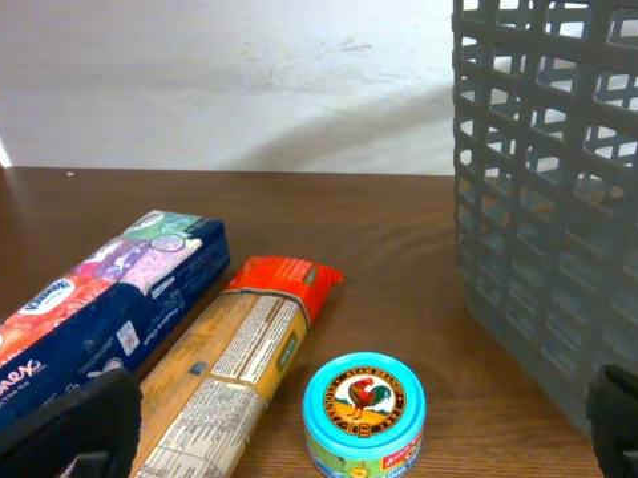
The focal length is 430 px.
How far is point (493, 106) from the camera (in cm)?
25.1
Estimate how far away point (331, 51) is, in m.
0.55
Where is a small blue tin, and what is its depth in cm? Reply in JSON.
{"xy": [366, 398], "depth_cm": 25.7}
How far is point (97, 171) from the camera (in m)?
0.62
